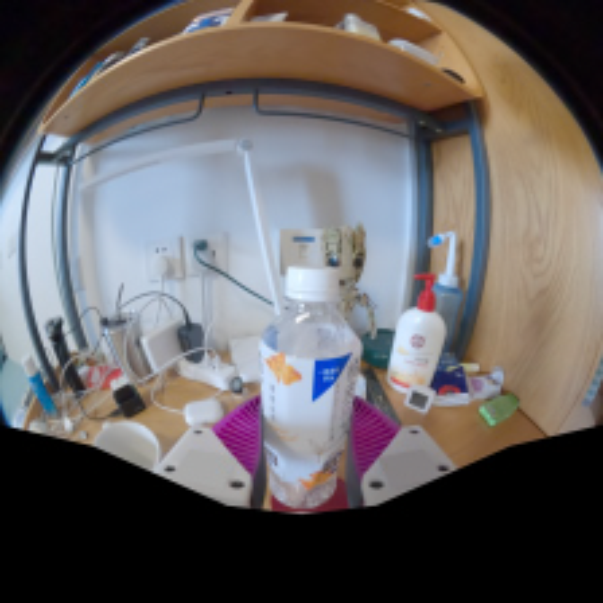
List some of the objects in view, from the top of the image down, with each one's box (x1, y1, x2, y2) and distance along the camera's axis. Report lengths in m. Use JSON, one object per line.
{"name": "skeleton hand model", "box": [323, 223, 377, 339], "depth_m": 0.316}
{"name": "white pump bottle", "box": [388, 275, 447, 393], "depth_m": 0.300}
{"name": "white router box", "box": [140, 318, 183, 371], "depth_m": 0.339}
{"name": "black power adapter", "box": [178, 320, 205, 363], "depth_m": 0.359}
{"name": "white power strip", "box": [178, 358, 237, 390], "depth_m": 0.346}
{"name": "black power adapter", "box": [110, 377, 145, 417], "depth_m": 0.258}
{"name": "small white digital thermometer", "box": [404, 385, 436, 415], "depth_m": 0.292}

